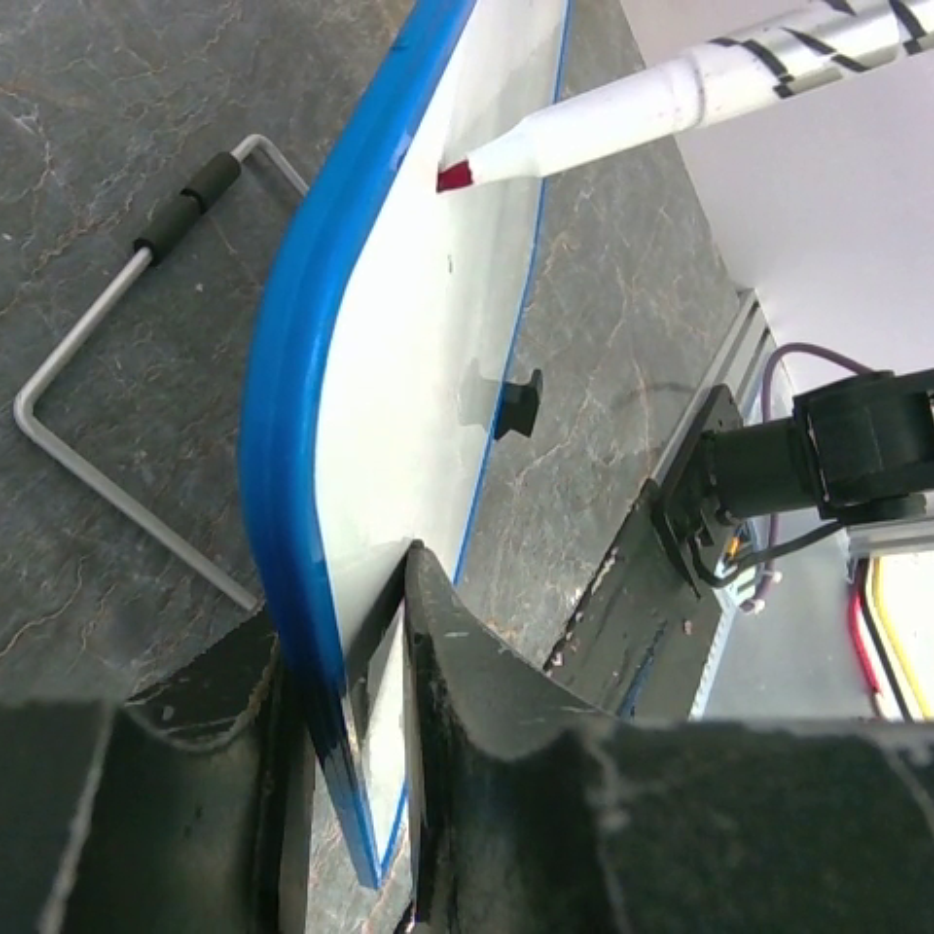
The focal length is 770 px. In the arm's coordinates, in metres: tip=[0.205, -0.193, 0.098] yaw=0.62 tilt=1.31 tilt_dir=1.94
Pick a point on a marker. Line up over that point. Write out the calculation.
Marker: pixel (831, 39)
Where the gripper would land: (132, 620)
Error right in the picture ≈ -0.010 m (as if seen from straight overhead; perspective puts the point's pixel right of the landing spot)
Error up in the picture ≈ 0.049 m
Picture right, in the arm's axes = (cos(yaw), sin(yaw)) = (cos(0.62), sin(0.62)) = (0.814, 0.581)
Picture up, in the arm's axes = (-sin(yaw), cos(yaw)) = (-0.581, 0.814)
Move = error right * picture right + error up * picture up = -0.010 * (0.814, 0.581) + 0.049 * (-0.581, 0.814) = (-0.037, 0.034) m
New position = tip + move = (0.205, -0.193) + (-0.037, 0.034) = (0.168, -0.159) m
Length of the move = sqrt((-0.037)^2 + 0.034^2) = 0.050 m
Lined up before the move (within 0.02 m)? 0.050 >= 0.02, so no
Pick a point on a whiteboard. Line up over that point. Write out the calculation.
Whiteboard: pixel (390, 312)
Where the gripper would land: (132, 620)
Error right in the picture ≈ -0.046 m (as if seen from straight overhead; perspective puts the point's pixel right of the landing spot)
Error up in the picture ≈ 0.015 m
Picture right, in the arm's axes = (cos(yaw), sin(yaw)) = (cos(0.62), sin(0.62)) = (0.814, 0.581)
Picture up, in the arm's axes = (-sin(yaw), cos(yaw)) = (-0.581, 0.814)
Move = error right * picture right + error up * picture up = -0.046 * (0.814, 0.581) + 0.015 * (-0.581, 0.814) = (-0.046, -0.015) m
New position = tip + move = (0.205, -0.193) + (-0.046, -0.015) = (0.159, -0.208) m
Length of the move = sqrt((-0.046)^2 + (-0.015)^2) = 0.048 m
Lined up before the move (within 0.02 m)? 0.048 >= 0.02, so no
